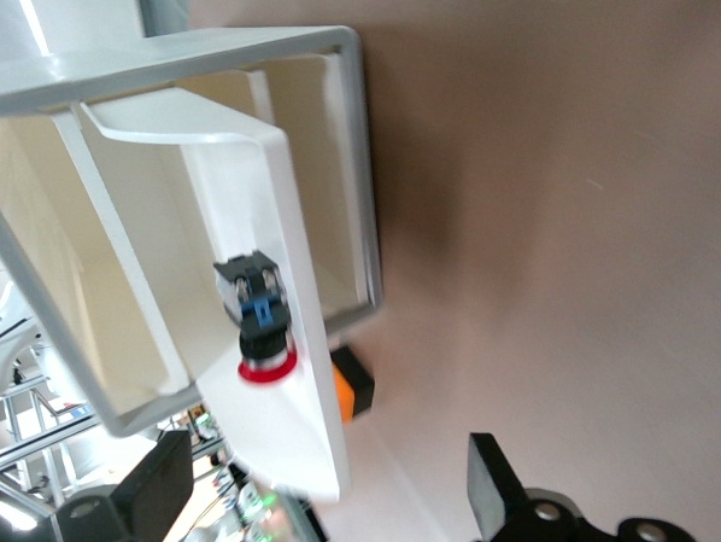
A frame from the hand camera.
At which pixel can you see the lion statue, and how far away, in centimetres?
lion statue not visible

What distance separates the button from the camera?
27.6 centimetres

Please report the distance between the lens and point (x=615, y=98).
22.8 centimetres

